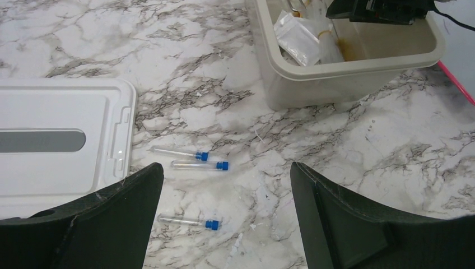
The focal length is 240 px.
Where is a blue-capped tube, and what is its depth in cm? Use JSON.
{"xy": [192, 154], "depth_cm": 36.4}
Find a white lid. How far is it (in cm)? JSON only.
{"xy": [58, 111], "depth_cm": 36.1}
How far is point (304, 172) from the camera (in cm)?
12.2
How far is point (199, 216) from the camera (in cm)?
34.0
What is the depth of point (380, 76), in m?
0.310
